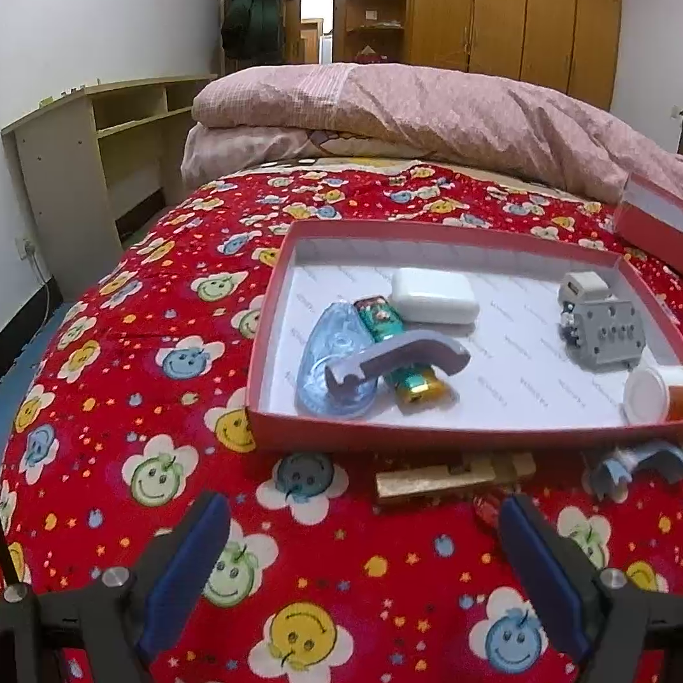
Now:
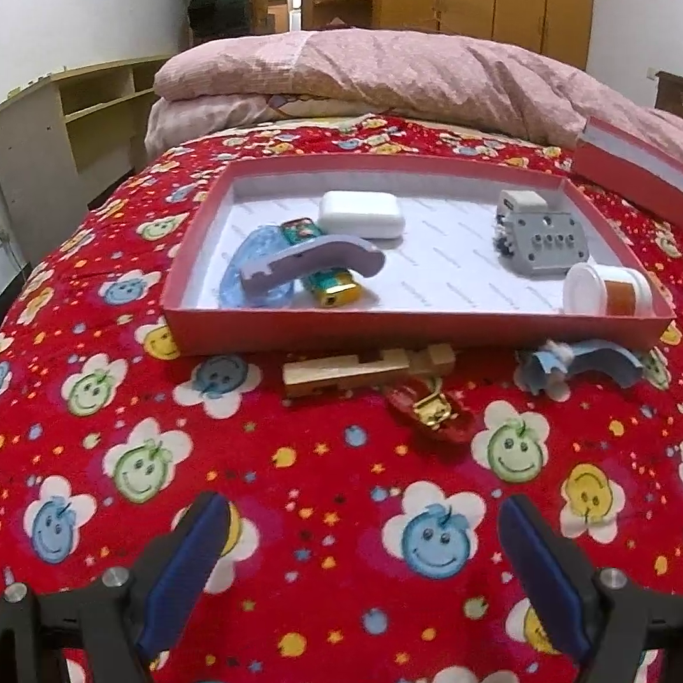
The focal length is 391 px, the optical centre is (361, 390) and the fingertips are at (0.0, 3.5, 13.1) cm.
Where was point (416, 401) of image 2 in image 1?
[499, 510]
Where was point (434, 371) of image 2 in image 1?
[515, 480]
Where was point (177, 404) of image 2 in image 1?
[261, 507]
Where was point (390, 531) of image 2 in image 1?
[475, 634]
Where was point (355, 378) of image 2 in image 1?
[446, 490]
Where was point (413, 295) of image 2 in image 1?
[490, 392]
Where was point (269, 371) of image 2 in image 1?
[356, 475]
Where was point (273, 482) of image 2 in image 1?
[366, 591]
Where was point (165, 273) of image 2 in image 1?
[230, 346]
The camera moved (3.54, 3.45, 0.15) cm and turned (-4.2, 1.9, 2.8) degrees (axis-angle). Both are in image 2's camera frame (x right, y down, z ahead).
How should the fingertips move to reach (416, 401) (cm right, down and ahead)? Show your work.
Match in image 1: (499, 510)
Lens distortion: too large to triangulate
Estimated depth ≈ 16.4 cm
Right of the camera = (x - centre x) · depth / focal length = (416 - 361) · 16.4 / 391 = 2.3 cm
Down from the camera = (y - centre y) · depth / focal length = (401 - 390) · 16.4 / 391 = 0.5 cm
Offset = (right, down, depth) - fingertips = (2.3, 0.5, 16.4) - (0.0, 3.5, 13.1) = (2.3, -3.0, 3.3) cm
Would closing now pinch that exact spot? no
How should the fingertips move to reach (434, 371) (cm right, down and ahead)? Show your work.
Match in image 1: (515, 480)
Lens distortion: too large to triangulate
Estimated depth ≈ 17.3 cm
Right of the camera = (x - centre x) · depth / focal length = (434 - 361) · 17.3 / 391 = 3.2 cm
Down from the camera = (y - centre y) · depth / focal length = (371 - 390) · 17.3 / 391 = -0.8 cm
Offset = (right, down, depth) - fingertips = (3.2, -0.8, 17.3) - (0.0, 3.5, 13.1) = (3.2, -4.3, 4.2) cm
Would closing now pinch that exact spot? no
